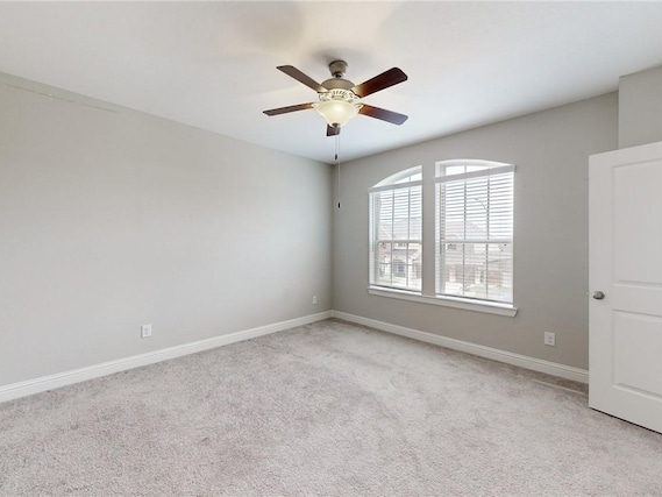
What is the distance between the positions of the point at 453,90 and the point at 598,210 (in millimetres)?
1464

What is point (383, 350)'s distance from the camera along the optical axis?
12.2 feet

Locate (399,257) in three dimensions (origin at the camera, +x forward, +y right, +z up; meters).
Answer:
(4.52, 0.96, -0.13)

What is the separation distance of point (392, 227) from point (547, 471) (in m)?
3.21

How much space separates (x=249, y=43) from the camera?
211cm

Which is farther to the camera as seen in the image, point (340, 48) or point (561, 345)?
point (561, 345)

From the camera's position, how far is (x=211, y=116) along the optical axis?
334cm

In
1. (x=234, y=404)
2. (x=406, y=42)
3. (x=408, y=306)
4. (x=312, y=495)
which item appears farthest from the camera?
(x=408, y=306)

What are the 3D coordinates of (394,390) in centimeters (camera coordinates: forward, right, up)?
(275, 55, -121)

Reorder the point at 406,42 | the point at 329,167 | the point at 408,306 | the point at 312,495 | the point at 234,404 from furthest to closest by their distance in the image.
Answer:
the point at 329,167, the point at 408,306, the point at 234,404, the point at 406,42, the point at 312,495

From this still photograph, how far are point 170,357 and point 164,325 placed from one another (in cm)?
36

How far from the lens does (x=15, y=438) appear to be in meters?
2.05

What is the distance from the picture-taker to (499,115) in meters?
3.26

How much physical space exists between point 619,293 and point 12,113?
4.84 metres

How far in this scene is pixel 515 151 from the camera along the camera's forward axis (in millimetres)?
3330

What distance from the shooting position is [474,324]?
3.65 metres

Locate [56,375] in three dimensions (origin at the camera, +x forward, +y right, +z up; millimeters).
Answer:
(2759, -2359, -1087)

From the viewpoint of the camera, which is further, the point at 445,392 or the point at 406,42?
the point at 445,392

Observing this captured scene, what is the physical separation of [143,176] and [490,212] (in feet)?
12.1

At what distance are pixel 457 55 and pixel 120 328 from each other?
12.2 ft

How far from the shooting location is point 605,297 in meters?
2.39

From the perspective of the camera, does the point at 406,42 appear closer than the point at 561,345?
Yes

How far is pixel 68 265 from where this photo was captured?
283cm
